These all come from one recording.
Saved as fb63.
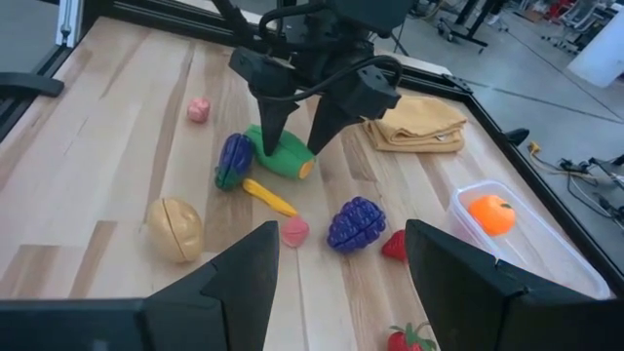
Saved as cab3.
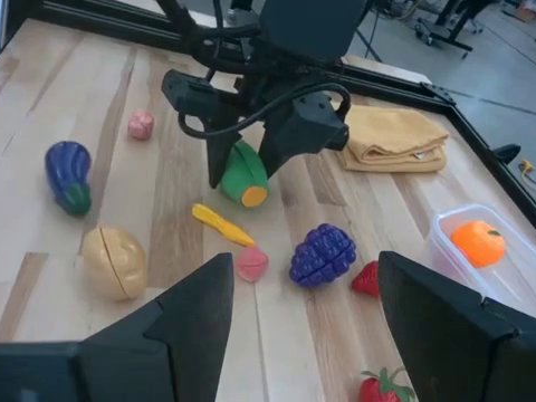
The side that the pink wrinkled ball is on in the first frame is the left.
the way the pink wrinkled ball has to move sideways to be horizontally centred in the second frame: right.
